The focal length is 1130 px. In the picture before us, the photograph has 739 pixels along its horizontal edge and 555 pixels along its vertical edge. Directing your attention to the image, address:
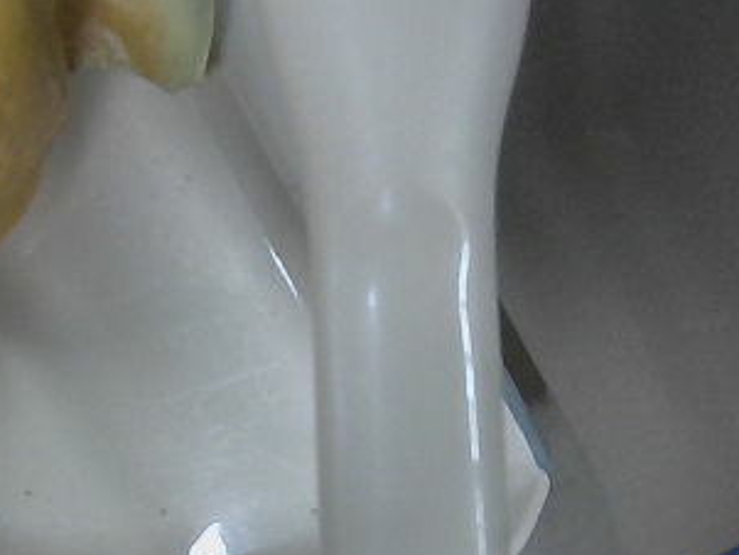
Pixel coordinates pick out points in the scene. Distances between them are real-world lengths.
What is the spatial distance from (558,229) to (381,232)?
0.120 m

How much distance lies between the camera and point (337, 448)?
13.5 centimetres

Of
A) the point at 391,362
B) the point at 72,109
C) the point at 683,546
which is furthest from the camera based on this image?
the point at 683,546

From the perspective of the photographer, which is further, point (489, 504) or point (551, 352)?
point (551, 352)

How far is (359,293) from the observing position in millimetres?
134

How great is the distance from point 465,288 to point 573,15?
0.124 m

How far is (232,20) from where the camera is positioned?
0.777 feet

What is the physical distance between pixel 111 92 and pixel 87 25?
0.113 ft

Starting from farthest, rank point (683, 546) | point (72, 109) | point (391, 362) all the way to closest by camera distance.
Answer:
point (683, 546) > point (72, 109) > point (391, 362)

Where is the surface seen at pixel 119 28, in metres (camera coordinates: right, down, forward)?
(-0.046, -0.046, 0.212)

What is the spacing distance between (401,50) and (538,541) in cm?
15.7

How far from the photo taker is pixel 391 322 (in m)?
0.133

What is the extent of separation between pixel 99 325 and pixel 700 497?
14.2 centimetres

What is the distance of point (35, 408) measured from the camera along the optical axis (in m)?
0.250

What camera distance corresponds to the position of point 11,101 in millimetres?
181

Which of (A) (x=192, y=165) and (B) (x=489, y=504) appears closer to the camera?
(B) (x=489, y=504)

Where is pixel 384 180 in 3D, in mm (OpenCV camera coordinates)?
(2, -11, 135)

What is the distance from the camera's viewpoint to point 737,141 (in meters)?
0.245

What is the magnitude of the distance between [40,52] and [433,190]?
8.4 cm

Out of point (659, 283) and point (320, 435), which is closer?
point (320, 435)

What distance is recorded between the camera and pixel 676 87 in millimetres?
243

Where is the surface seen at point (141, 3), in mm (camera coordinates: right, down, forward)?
(-42, -50, 212)

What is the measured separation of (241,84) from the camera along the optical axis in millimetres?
240
